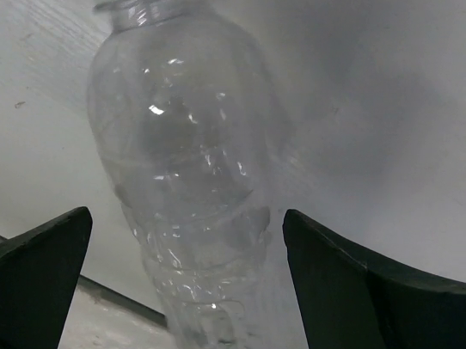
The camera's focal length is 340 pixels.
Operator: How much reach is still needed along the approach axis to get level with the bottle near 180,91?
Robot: approximately 3.8 cm
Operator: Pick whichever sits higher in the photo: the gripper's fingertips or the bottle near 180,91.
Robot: the bottle near 180,91
